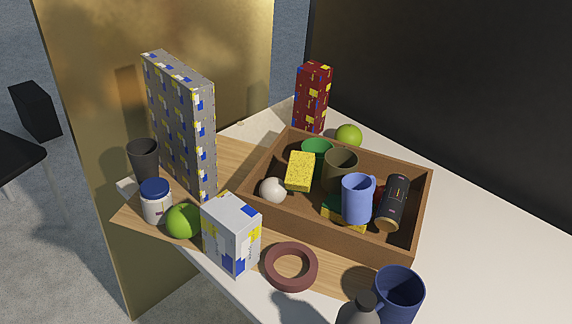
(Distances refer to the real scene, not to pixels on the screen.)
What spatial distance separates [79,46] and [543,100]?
1076mm

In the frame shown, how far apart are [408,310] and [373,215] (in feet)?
1.00

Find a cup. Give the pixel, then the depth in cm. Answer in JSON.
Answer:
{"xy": [145, 162], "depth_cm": 94.3}

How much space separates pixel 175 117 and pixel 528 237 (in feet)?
2.83

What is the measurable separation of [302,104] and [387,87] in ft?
0.89

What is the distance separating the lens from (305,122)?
118.2 cm

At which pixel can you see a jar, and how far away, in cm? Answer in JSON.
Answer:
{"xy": [156, 200], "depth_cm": 86.4}

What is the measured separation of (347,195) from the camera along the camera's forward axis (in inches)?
34.02

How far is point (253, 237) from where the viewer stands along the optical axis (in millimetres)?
785

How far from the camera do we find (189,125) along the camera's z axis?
84.5 centimetres

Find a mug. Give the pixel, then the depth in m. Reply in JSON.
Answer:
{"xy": [357, 200], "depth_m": 0.857}

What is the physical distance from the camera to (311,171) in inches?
36.77

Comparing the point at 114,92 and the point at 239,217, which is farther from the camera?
the point at 114,92

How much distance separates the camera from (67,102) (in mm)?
984

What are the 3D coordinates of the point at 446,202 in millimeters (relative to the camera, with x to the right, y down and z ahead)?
(410, 104, 1044)

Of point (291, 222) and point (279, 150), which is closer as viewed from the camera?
point (291, 222)

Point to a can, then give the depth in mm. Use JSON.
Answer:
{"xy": [392, 202], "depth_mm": 889}

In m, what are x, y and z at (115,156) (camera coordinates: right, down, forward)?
(-0.487, -0.016, 1.166)

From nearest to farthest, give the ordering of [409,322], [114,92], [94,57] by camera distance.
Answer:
[409,322], [94,57], [114,92]

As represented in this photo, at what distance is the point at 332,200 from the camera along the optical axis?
96.2 centimetres

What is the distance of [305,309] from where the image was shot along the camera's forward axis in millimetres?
784
